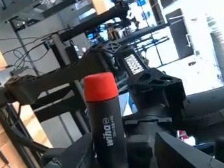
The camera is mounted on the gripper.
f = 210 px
<question>How should I move, left or right, to get my gripper in line with the handle at (105, 130)?</question>
<answer>left</answer>
<question>Is the handle at (105, 130) higher or lower than the gripper's aim point in the wrist camera, and by what distance? In millimetres, please.</question>
<answer>up: 12</answer>
